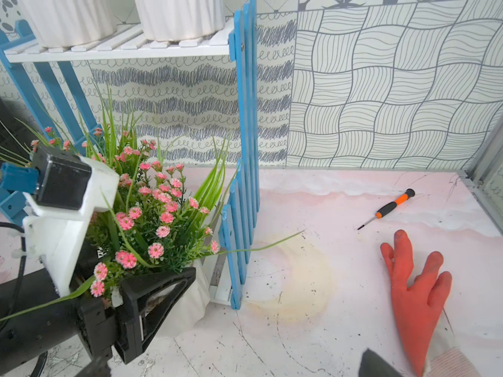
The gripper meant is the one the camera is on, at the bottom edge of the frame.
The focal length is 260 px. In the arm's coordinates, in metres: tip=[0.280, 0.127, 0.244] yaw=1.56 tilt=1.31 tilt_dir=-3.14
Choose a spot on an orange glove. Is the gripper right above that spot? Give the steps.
Orange glove: pixel (418, 291)
Where the gripper would land: below the image
Error right in the image: about 0.221 m
Error up in the image: about 0.151 m
Image right, in the arm's axes = (cos(yaw), sin(yaw)) = (cos(1.56), sin(1.56)) = (0.011, 1.000)
Image up, in the arm's axes = (-sin(yaw), cos(yaw)) = (-1.000, 0.011)
Move = error right * image right + error up * image up = 0.221 * (0.011, 1.000) + 0.151 * (-1.000, 0.011) = (-0.149, 0.223) m
Target = tip + move = (0.280, 0.127) + (-0.149, 0.223) = (0.131, 0.350) m
Length of the move = sqrt((-0.149)^2 + 0.223^2) = 0.268 m
Lined up (within 0.02 m)? 0.268 >= 0.02, so no
